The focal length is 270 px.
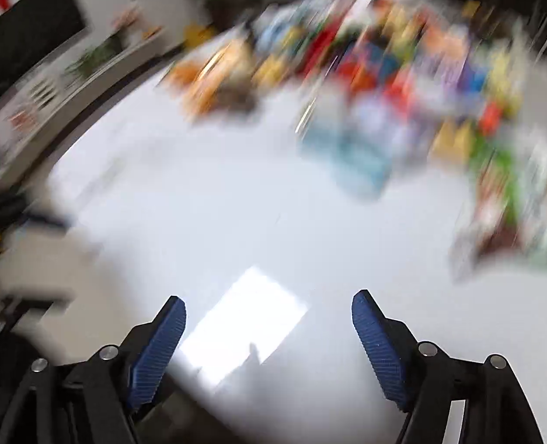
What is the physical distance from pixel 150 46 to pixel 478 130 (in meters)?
2.827

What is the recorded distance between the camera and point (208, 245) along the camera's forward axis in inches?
9.18

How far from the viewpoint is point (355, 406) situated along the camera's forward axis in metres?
0.149

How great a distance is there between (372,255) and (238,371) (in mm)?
139

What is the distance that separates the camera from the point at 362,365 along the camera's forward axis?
0.164 m

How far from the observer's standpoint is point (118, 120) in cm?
38.7

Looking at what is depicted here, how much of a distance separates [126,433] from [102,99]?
2778 millimetres

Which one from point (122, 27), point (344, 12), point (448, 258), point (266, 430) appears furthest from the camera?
point (122, 27)

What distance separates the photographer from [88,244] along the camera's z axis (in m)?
0.257

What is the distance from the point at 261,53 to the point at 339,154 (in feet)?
0.721

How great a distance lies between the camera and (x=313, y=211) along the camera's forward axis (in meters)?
0.235

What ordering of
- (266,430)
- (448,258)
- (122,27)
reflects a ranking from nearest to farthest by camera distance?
(266,430), (448,258), (122,27)

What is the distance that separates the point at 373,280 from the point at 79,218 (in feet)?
1.133

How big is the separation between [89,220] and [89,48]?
2439 millimetres

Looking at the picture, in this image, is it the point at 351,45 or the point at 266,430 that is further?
the point at 351,45

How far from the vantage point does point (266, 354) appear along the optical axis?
0.587 feet

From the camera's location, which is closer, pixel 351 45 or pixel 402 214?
pixel 402 214

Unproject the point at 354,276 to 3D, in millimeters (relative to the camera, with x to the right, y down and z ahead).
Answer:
(63, 43, 200)

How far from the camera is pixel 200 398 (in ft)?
0.543

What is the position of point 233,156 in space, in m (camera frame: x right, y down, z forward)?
(-0.043, -0.072, 0.286)

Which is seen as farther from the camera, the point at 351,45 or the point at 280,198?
the point at 351,45

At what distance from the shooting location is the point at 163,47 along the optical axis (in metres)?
2.143

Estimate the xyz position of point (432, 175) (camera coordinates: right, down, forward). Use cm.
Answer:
(16.3, -4.9, 23.7)
